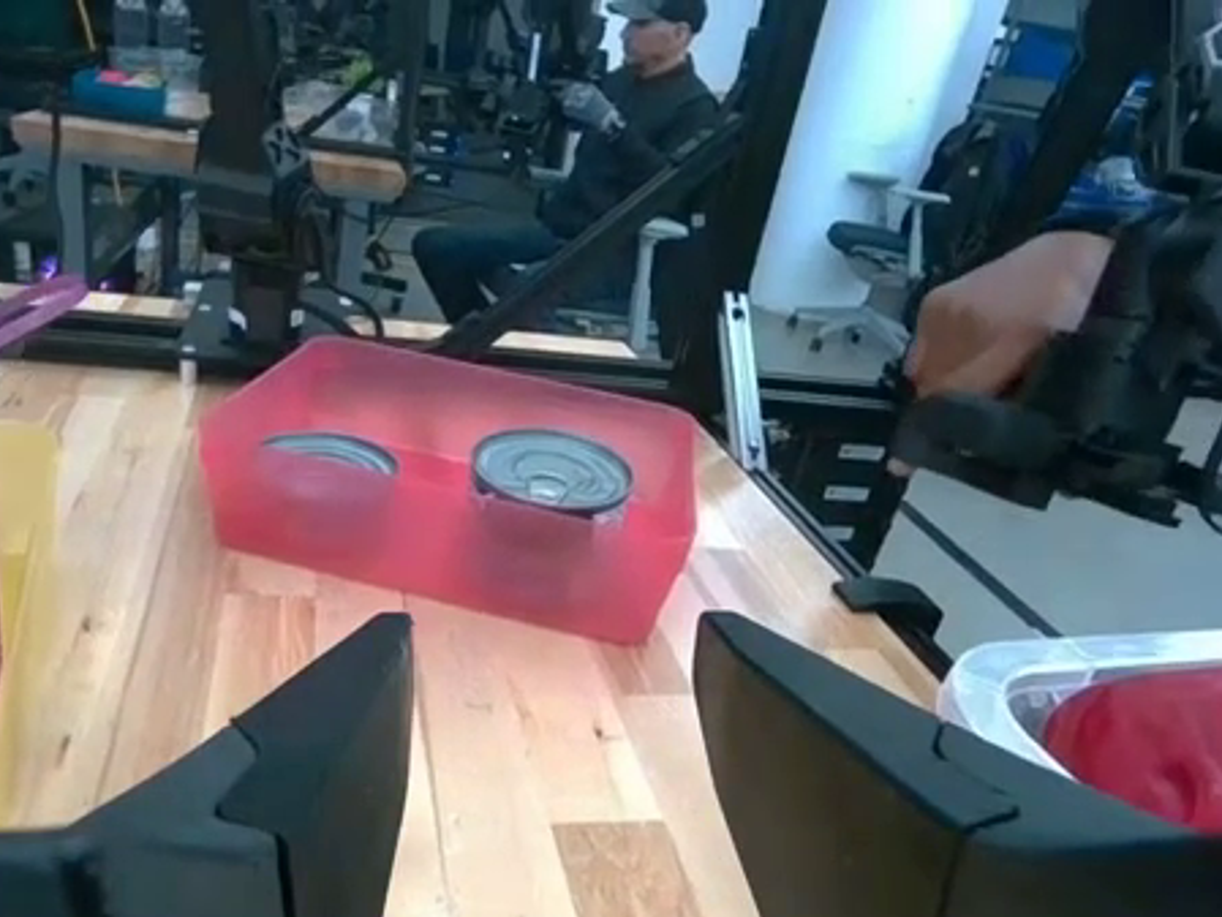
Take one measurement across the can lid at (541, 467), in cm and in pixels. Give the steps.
Real size ~ 8.1 cm
Endpoints: (474, 454), (629, 485)
Size in the image = sqrt((629 - 474)**2 + (485 - 454)**2) = 158 px
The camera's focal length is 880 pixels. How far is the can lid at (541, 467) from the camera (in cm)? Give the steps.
Depth = focal length * real size / size in the image = 880 * 8.1 / 158 = 45.1 cm
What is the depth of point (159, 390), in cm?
64.5
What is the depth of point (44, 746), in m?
0.330
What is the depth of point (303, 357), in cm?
57.4
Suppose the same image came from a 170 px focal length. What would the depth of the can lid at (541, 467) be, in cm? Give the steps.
Depth = focal length * real size / size in the image = 170 * 8.1 / 158 = 8.7 cm
